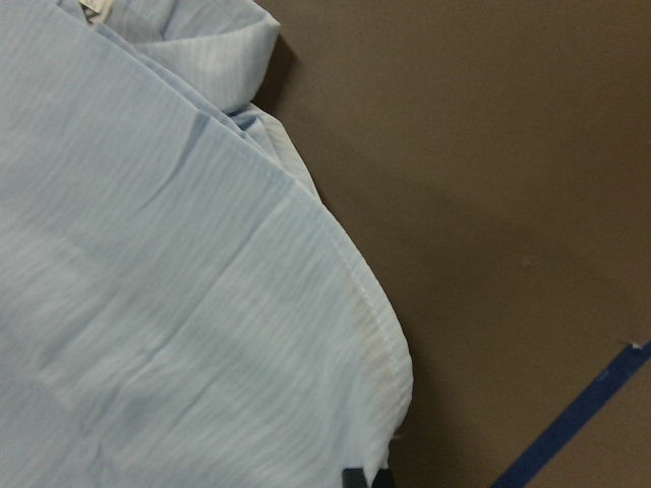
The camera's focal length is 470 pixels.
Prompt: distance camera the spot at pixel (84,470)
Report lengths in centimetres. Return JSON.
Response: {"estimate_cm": 24.4}

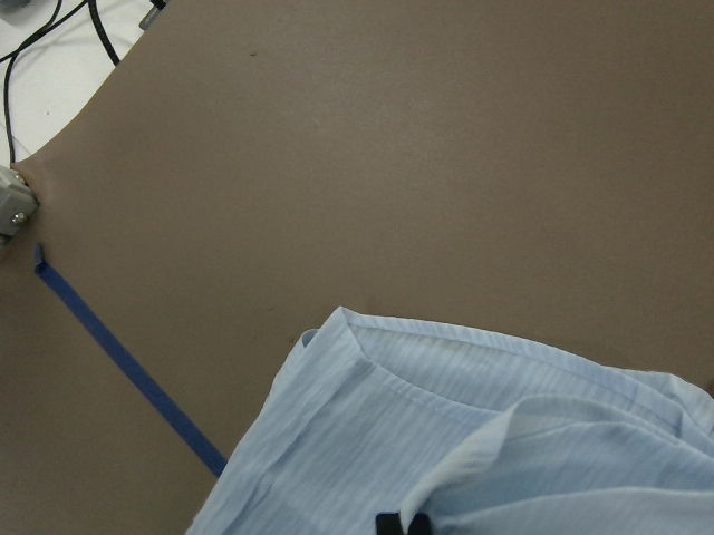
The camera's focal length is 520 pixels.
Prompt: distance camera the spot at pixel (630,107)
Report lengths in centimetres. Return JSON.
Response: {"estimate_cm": 25.2}

